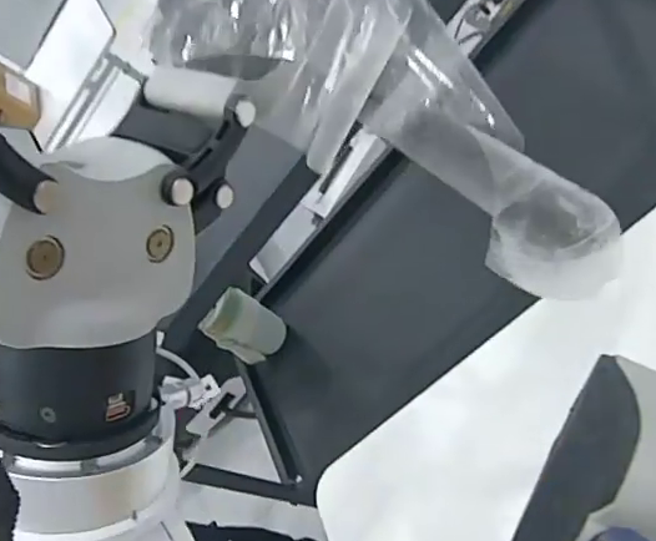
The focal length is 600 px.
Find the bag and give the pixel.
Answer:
[394,92]

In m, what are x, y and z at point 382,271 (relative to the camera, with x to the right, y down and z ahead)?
(0.068, 0.015, 0.872)

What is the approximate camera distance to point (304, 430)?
82.2 centimetres

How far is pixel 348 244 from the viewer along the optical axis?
939 millimetres

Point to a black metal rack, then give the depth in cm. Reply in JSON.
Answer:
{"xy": [620, 26], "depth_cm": 79.1}

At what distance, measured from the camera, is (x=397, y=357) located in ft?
2.600

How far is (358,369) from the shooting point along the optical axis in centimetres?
82.4

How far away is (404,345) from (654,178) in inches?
13.61

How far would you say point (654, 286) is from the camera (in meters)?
0.418

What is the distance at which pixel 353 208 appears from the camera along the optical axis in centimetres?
96.6

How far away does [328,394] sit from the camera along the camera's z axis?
2.728ft

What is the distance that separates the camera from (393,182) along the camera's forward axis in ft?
3.059

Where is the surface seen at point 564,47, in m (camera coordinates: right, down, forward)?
(0.304, -0.283, 0.831)
